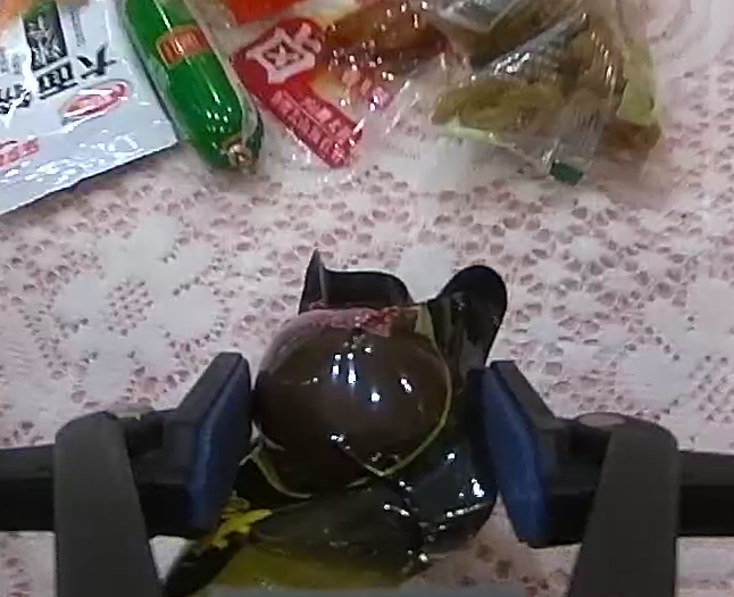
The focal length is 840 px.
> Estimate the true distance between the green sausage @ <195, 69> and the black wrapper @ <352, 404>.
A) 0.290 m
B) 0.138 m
B)
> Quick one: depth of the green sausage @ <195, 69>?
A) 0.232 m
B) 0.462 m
A)
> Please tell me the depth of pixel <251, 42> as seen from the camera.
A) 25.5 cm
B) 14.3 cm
A)
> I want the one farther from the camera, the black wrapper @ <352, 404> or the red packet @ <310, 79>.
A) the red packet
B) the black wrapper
A)
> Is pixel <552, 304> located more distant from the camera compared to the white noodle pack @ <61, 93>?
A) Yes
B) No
B)
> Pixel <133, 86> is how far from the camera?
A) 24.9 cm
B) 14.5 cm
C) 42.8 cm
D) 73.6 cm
A)
